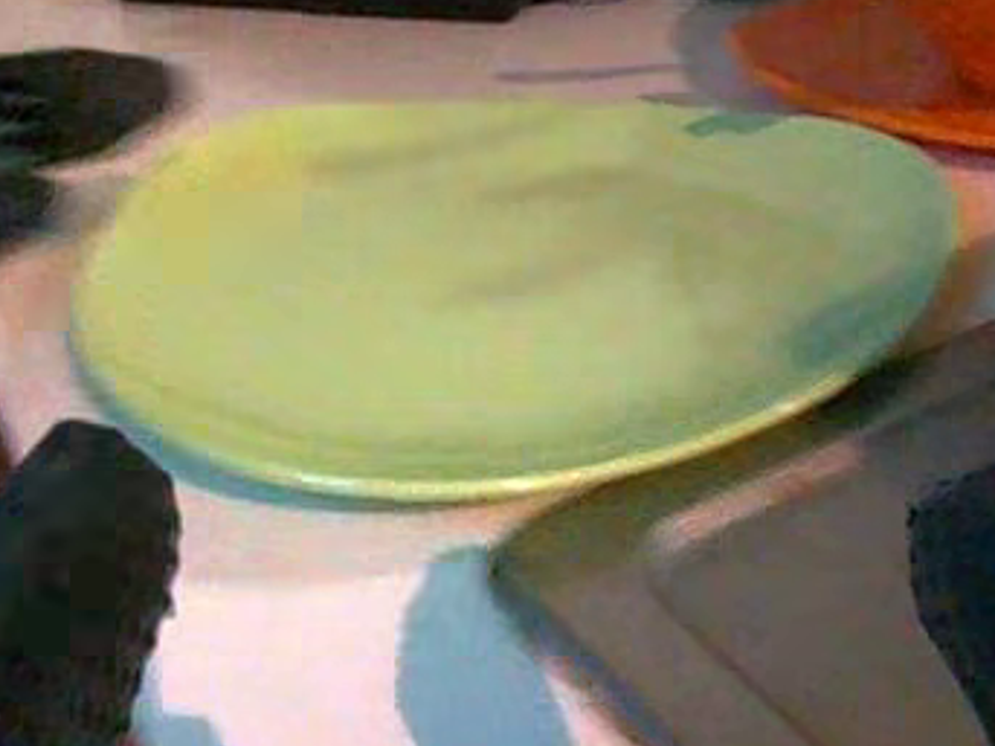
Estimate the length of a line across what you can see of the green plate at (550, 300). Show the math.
Physical span ≈ 21.1 cm
Endpoints: (76, 300), (926, 300)
Span in the image = 926 - 76 = 850 px
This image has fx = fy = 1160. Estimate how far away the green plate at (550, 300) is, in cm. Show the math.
Distance from the camera = focal length · physical span / span in the image = 1160 · 21.1 / 850 = 28.8 cm
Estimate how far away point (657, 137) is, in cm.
36.8
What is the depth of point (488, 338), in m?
0.279
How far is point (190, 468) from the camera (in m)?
0.262
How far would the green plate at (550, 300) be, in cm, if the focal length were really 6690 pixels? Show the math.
Distance from the camera = focal length · physical span / span in the image = 6690 · 21.1 / 850 = 166.1 cm
